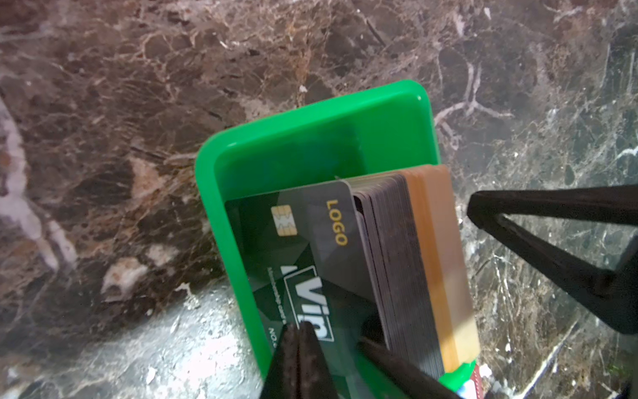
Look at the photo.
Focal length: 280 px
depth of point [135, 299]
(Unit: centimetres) That's 10.8 centimetres.
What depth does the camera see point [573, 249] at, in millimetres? Maybe 273 millimetres.
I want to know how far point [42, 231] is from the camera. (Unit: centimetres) It's 9.2 centimetres away.
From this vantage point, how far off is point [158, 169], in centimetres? Estimated at 10.7 centimetres.
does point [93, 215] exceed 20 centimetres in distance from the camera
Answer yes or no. no
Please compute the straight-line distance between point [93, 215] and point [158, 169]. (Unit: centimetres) About 2.7 centimetres apart.
